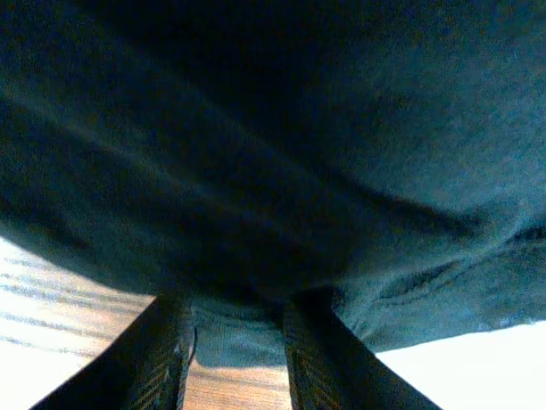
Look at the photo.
Checking: how far is point (406, 308) from my camera right now?
a: 0.165 meters
b: 0.100 meters

b

Checking: how far is point (535, 243) from my camera right now?
a: 0.092 meters
b: 0.323 meters
c: 0.173 meters

a

Checking: how far is point (360, 106) from my camera right now?
a: 0.074 meters
b: 0.149 meters
c: 0.105 meters

a

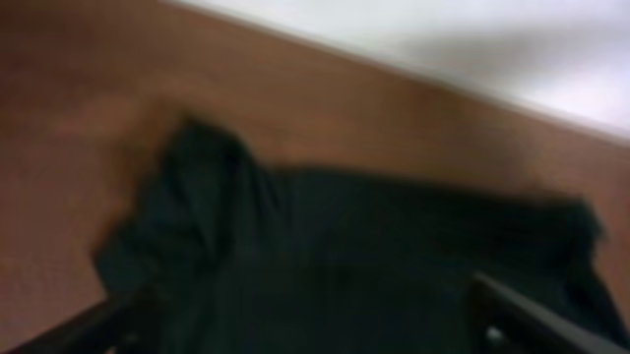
Checking: how far is point (507, 39) from my camera right now?
a: 0.144 meters
b: 0.307 meters

b

Checking: how far is point (353, 170) from my camera right now?
a: 0.312 meters
b: 0.189 meters

a

Checking: how far is point (270, 29) from my camera right now?
a: 0.323 meters
b: 0.495 meters

a

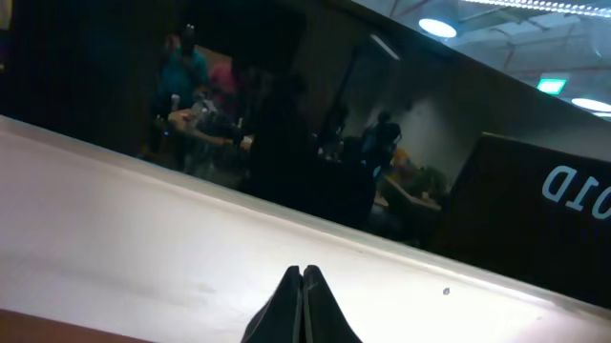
Checking: how far is point (504, 75) from my camera right now?
a: 0.243 meters
b: 0.621 meters
c: 0.388 meters
d: 0.152 meters

b

Checking: how far is point (305, 19) from my camera right now?
a: 0.266 meters
b: 0.555 meters

b

Checking: how far is point (97, 214) from my camera right now?
a: 0.602 meters
b: 0.308 meters
c: 1.176 meters

a

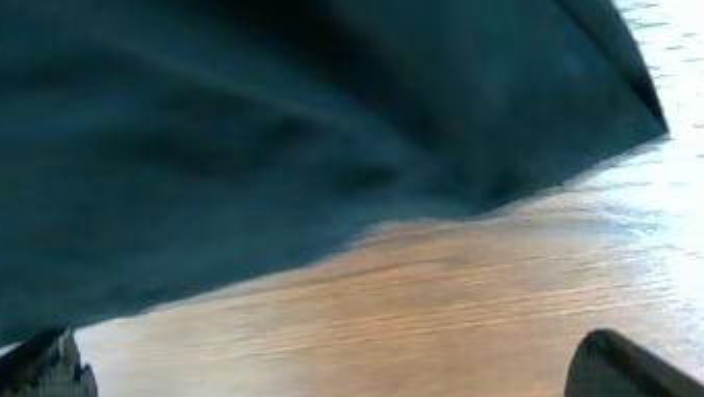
Checking: how far is point (663, 141) from my camera right now?
a: 0.230 meters
b: 0.088 meters
c: 0.142 meters

c

Checking: how far is point (120, 294) from my camera right now?
a: 0.047 meters
b: 0.369 meters
c: 0.186 meters
d: 0.093 meters

c

Checking: how far is point (116, 174) from my camera right now?
a: 0.314 meters
b: 0.150 meters
c: 0.072 meters
d: 0.034 meters

b

